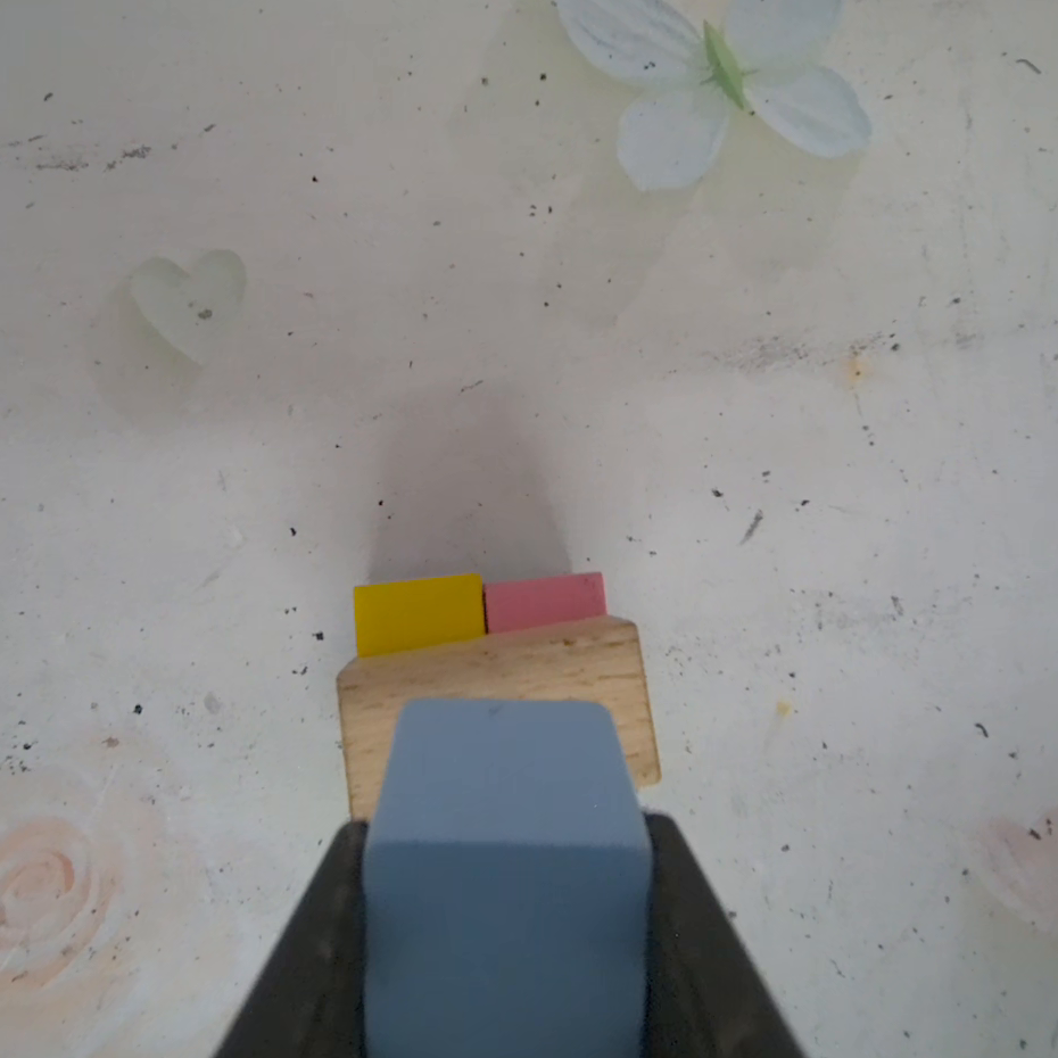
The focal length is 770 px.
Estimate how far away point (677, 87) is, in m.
0.257
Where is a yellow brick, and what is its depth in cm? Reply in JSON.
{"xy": [410, 616], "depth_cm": 17.9}
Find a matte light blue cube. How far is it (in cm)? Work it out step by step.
Position in the image: (507, 834)
Edges: (366, 897), (648, 902)
Size in the image = √((648 - 366)² + (902 - 897)²) = 282 px
True size ≈ 2.9 cm
Distance = focal length × true size / size in the image = 770 × 2.9 / 282 = 7.9 cm
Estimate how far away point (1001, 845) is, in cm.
22.6
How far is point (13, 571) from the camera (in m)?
0.214
